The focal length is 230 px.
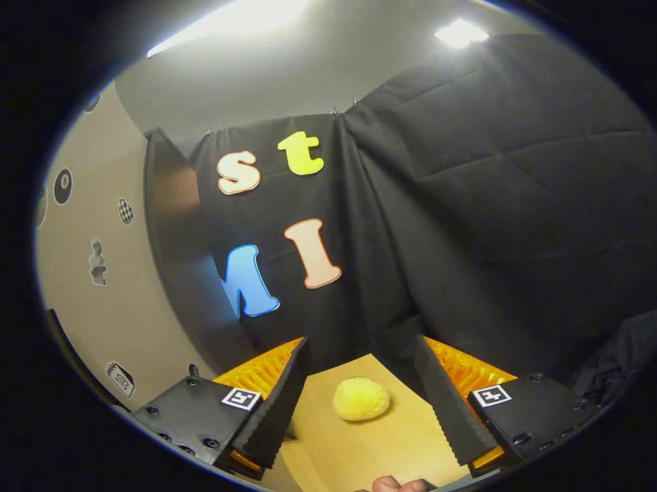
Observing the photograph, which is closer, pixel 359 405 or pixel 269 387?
pixel 269 387

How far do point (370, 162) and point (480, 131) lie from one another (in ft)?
1.66

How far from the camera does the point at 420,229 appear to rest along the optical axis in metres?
0.73

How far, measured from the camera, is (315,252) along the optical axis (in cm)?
89.0

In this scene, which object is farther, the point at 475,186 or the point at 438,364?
the point at 475,186

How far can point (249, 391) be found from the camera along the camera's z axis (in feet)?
0.23

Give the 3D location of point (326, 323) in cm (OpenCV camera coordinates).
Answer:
(-1.5, 36.4, 85.6)

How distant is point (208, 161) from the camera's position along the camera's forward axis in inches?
30.13

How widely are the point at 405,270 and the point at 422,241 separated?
5.96 inches

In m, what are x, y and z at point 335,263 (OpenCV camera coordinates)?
(0.029, 0.083, 0.908)

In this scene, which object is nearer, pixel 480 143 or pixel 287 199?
pixel 480 143

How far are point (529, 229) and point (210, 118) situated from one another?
1.35 m

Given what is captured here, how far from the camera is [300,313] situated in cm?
83.6

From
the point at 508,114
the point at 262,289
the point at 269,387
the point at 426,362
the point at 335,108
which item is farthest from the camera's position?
the point at 335,108

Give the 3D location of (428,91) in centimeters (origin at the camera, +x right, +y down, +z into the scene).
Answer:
(33.0, -65.0, 54.6)

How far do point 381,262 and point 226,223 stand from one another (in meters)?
0.66

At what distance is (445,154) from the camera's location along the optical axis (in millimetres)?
577

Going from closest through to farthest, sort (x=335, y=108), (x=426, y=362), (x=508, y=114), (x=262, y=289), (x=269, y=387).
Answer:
1. (x=269, y=387)
2. (x=426, y=362)
3. (x=508, y=114)
4. (x=262, y=289)
5. (x=335, y=108)

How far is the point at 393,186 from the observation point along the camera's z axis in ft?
2.64

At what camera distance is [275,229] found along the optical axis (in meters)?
0.86

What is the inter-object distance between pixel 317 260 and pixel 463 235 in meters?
0.56

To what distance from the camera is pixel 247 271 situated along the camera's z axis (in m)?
0.78

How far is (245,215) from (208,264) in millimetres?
355
